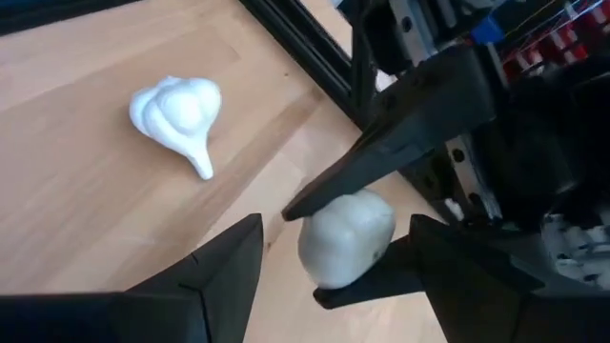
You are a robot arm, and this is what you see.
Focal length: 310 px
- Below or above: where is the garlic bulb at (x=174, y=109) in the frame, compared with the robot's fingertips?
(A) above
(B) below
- A
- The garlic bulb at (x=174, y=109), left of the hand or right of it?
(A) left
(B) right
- A
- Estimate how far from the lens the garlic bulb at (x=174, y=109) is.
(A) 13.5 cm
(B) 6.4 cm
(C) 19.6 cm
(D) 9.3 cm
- C
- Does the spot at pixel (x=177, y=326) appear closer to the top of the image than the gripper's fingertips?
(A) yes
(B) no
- B
